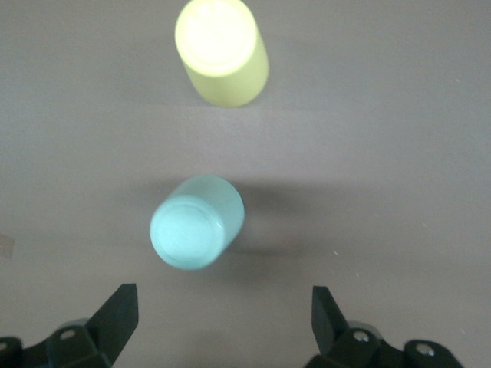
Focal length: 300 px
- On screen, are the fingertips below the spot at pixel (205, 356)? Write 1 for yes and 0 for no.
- 0
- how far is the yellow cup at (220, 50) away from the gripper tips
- About 156 mm
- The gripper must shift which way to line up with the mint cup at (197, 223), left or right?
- Left
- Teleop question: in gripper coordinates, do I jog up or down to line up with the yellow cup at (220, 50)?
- Up
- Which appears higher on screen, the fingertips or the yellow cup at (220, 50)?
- The yellow cup at (220, 50)
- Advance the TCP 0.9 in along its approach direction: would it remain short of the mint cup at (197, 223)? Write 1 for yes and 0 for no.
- 1
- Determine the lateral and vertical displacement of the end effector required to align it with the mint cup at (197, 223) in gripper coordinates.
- Left: 25 mm, up: 26 mm
